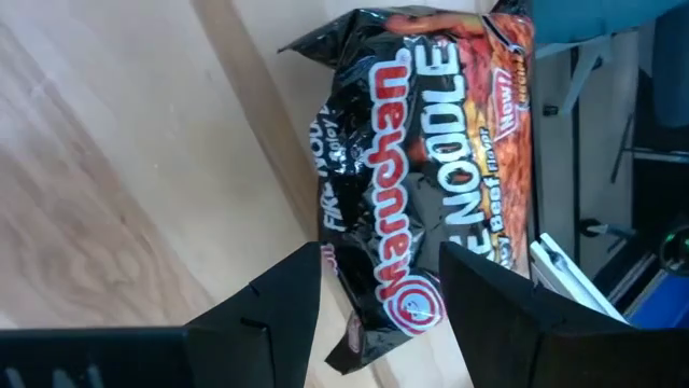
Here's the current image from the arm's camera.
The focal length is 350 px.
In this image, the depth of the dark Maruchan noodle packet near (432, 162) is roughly 0.12 meters.
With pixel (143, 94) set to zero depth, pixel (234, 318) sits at -0.04 meters.
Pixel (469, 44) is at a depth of 0.12 meters.
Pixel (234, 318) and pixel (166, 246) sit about 0.07 meters from each other.
